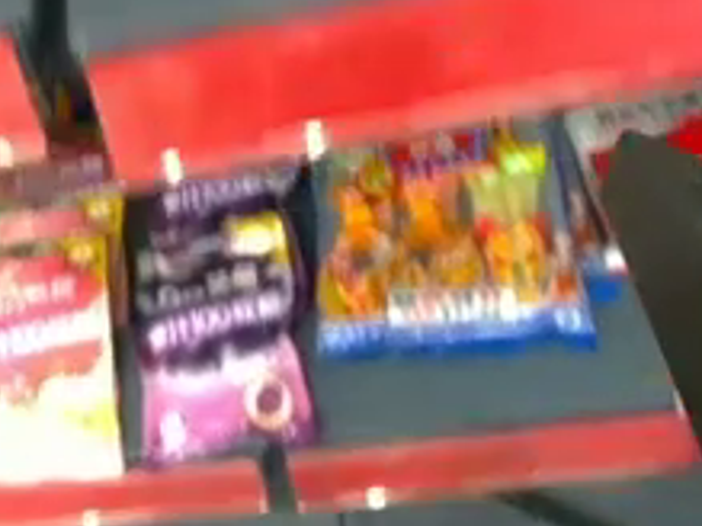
Input: How much distance separates the camera from pixel (78, 344) in mm? Answer in JSON.
Output: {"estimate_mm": 687}
Input: Camera-to-pixel (482, 91) range in mm? Answer in JSON.
Output: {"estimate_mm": 310}
Input: Not the pixel distance, the real one: how far is pixel (482, 91) from pixel (78, 344) in mm? Answer in JSON.
Output: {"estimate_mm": 446}
Input: What's the z-distance of pixel (52, 370) from the camera in mm? Answer in JSON.
Output: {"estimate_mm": 687}
Input: Distance from pixel (133, 383) to pixel (254, 434) in mm? Answer in JSON.
Output: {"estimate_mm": 90}
Input: In three-dimensional space, how far apart are pixel (52, 370) and pixel (91, 219) in mm? Answer in JSON.
Output: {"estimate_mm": 110}
